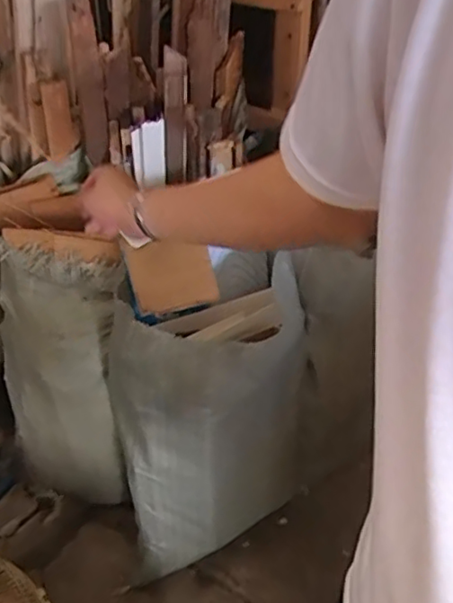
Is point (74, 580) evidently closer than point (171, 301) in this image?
No

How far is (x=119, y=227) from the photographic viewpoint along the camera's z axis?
2.380 feet

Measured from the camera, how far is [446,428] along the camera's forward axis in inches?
11.22

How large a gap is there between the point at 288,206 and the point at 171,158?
0.591 meters

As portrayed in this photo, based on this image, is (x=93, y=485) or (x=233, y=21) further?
(x=93, y=485)

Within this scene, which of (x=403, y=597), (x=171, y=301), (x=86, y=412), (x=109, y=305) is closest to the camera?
(x=403, y=597)

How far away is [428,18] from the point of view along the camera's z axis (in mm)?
242

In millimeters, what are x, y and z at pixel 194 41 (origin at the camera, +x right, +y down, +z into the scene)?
(-57, -452, 1088)

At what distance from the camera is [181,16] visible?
3.536 feet

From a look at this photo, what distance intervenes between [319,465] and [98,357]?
0.626m

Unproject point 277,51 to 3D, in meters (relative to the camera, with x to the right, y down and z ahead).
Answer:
(0.098, -0.486, 1.222)

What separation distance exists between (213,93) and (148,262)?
45.0 cm

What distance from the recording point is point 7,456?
1.502 meters

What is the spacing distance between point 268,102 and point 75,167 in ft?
1.433

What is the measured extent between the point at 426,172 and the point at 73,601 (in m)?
1.275

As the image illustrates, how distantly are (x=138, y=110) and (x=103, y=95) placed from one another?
66mm

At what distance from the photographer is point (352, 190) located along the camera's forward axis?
14.19 inches

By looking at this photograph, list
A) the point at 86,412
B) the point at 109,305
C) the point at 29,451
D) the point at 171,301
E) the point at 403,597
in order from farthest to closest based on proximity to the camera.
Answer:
1. the point at 29,451
2. the point at 86,412
3. the point at 109,305
4. the point at 171,301
5. the point at 403,597

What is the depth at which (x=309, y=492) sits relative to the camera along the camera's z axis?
1.442 meters

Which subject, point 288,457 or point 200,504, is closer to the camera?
point 200,504

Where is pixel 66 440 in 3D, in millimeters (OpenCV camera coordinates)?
(-338, 295, 1272)

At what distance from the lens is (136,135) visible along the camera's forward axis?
106.3cm

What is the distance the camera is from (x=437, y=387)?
0.282 metres
